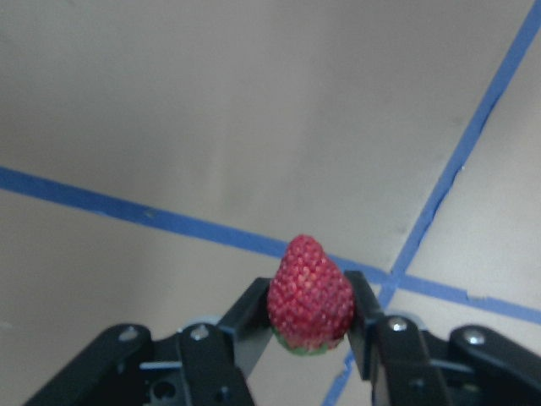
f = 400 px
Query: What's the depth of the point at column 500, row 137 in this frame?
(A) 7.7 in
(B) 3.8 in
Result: (A) 7.7 in
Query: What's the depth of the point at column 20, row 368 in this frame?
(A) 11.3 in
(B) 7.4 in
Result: (B) 7.4 in
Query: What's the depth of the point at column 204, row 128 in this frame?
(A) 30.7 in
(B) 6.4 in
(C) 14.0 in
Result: (B) 6.4 in
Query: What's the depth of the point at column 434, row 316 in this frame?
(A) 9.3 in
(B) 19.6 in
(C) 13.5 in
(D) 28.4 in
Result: (A) 9.3 in
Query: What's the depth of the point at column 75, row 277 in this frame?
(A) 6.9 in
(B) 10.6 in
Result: (A) 6.9 in
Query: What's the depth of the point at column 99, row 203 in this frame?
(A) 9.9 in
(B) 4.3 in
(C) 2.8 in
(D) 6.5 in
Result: (D) 6.5 in
